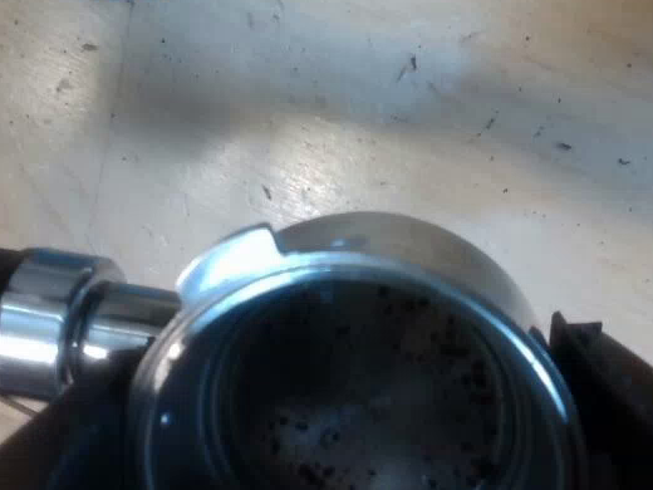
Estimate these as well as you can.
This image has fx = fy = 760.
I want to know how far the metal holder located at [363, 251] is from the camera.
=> Approx. 9.7 centimeters.
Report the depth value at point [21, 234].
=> Approx. 28.9 centimeters.
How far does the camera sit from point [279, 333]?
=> Approx. 11.8 centimeters.
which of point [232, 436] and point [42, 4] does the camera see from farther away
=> Point [42, 4].
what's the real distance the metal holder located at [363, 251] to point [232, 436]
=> Approx. 4.1 centimeters.
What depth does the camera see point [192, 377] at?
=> Approx. 10.7 centimeters.
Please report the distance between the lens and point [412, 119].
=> Approx. 24.1 centimeters.
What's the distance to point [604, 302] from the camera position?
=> Approx. 24.0 centimeters.
